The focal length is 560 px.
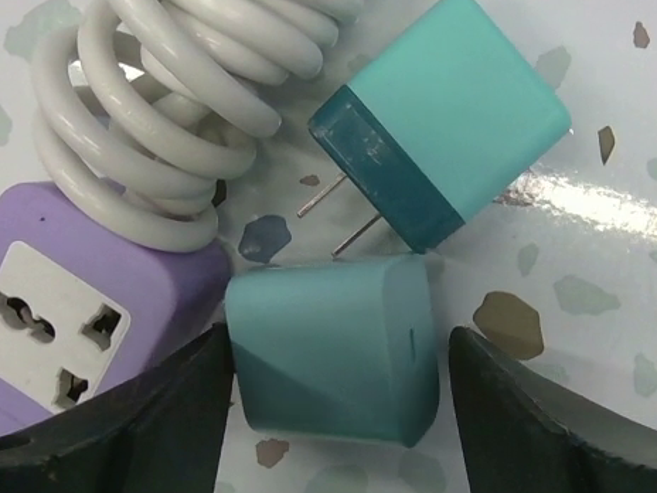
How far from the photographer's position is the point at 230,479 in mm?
165

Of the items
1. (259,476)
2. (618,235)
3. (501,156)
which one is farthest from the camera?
(259,476)

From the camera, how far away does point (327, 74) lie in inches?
5.83

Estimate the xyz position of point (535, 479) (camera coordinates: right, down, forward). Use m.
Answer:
(0.031, 0.034, 0.079)

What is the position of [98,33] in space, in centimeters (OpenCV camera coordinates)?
(-4.7, -4.3, 11.6)

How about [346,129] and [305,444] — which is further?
[305,444]

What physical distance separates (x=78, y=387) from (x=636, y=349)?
143mm

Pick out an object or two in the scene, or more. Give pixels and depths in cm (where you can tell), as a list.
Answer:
- teal plug (334,350): 12.6 cm
- purple power strip (37,329): 13.4 cm
- coiled white cord (186,60)

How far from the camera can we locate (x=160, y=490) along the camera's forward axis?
9.4 centimetres

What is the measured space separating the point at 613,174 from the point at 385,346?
2.92 inches

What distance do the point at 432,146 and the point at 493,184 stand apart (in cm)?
1.6

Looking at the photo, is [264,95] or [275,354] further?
[264,95]

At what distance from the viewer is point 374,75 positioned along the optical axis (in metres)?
0.12

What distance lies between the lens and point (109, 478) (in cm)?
7.5

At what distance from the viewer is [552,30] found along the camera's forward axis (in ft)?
0.45

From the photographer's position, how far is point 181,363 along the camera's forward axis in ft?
0.38

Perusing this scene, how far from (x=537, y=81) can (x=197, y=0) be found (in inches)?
2.74

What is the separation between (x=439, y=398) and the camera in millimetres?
152
